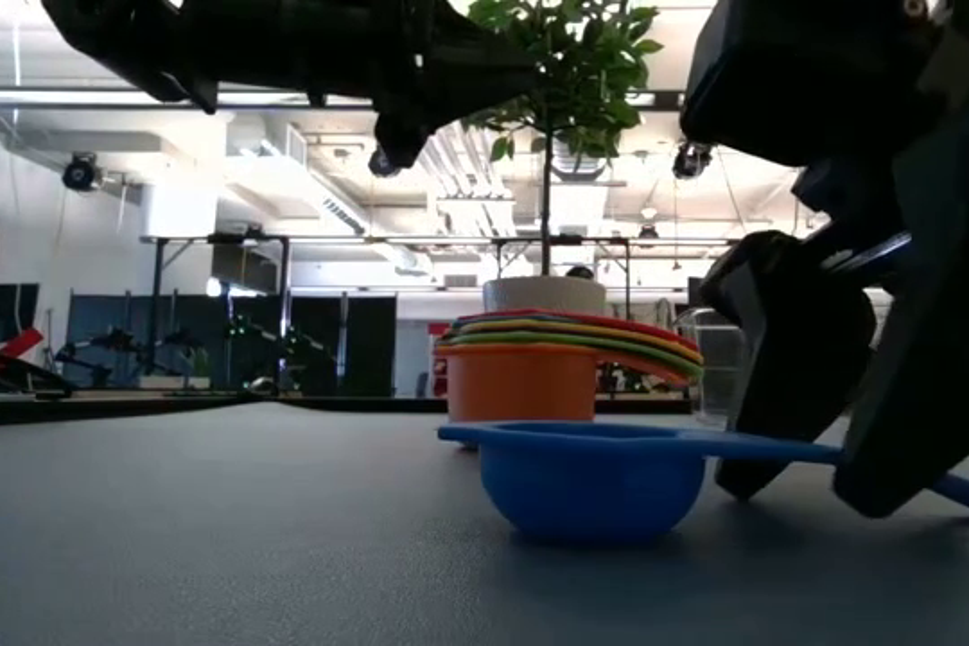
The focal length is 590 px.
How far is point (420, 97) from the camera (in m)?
0.404
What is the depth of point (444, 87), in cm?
40.4
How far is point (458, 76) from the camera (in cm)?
37.0
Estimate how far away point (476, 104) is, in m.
0.405
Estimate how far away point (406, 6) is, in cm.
30.5
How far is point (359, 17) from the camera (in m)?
0.355
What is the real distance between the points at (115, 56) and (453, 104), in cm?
19.8
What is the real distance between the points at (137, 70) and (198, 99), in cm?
4.5
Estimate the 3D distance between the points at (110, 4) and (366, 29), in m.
0.142
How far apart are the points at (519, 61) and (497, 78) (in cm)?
3.1
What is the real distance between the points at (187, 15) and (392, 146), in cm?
14.4
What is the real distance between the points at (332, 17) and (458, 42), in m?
0.075
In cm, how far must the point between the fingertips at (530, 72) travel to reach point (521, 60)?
1.8
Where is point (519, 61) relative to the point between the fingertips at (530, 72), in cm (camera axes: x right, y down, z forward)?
-0.6, 0.1, -1.9
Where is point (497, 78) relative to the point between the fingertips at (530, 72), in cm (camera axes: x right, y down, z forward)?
-2.3, 0.1, 0.7
